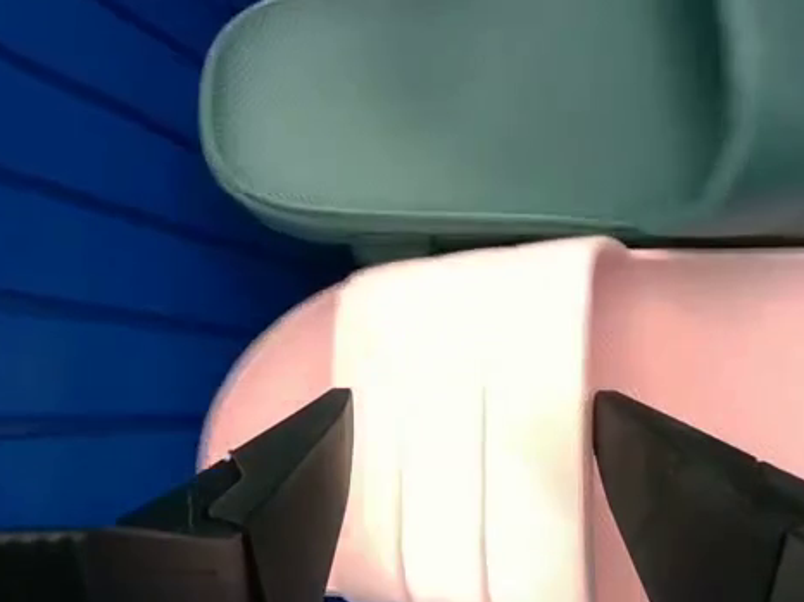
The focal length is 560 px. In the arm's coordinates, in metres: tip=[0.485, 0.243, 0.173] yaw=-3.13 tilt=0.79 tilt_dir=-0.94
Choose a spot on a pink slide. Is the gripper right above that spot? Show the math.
Pink slide: at (559, 397)
Going straight down, the gripper lands at: (501, 417)
Gap right in the picture ≈ 0.013 m
Gap up in the picture ≈ 0.004 m
Picture right, in the arm's axes = (cos(yaw), sin(yaw)) = (cos(-3.13), sin(-3.13)) = (-1.000, -0.012)
Picture up, in the arm's axes = (-sin(yaw), cos(yaw)) = (0.012, -1.000)
Move = gap right · picture right + gap up · picture up = 0.013 · (-1.000, -0.012) + 0.004 · (0.012, -1.000) = (-0.013, -0.004) m
Goal = tip + move = (0.485, 0.243) + (-0.013, -0.004) = (0.472, 0.239) m
Length of the move = √((-0.013)² + (-0.004)²) = 0.014 m
Lined up (within 0.02 m)? 0.014 < 0.02, so yes
